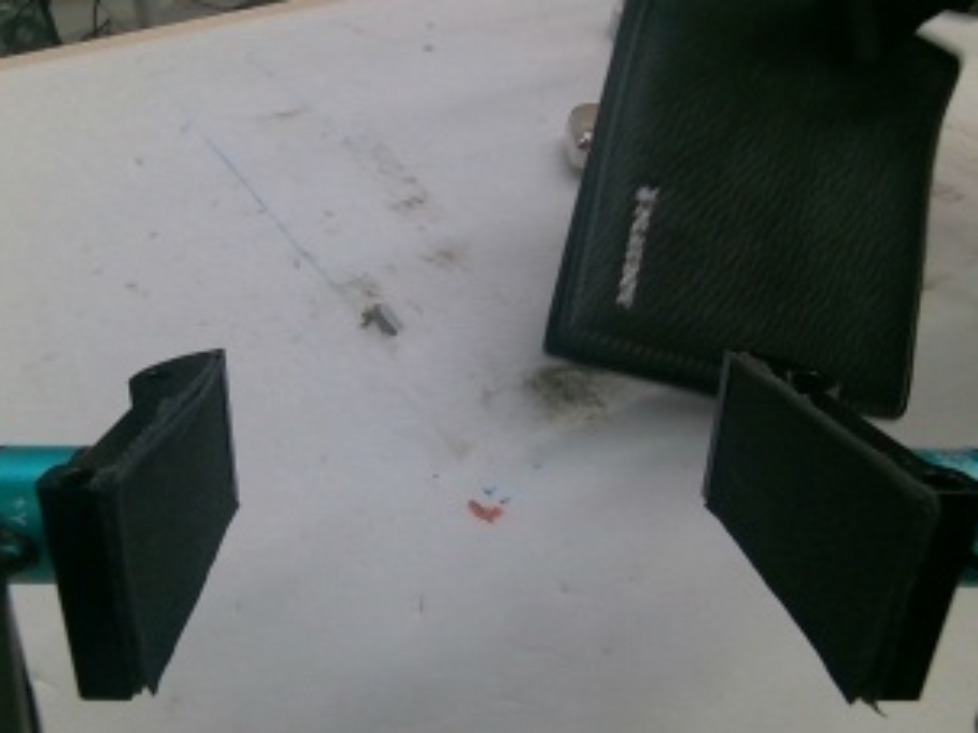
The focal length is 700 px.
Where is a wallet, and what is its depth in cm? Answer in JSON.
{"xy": [750, 217], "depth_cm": 19.7}
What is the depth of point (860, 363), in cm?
19.1
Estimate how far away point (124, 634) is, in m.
0.073
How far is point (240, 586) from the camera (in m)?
0.172
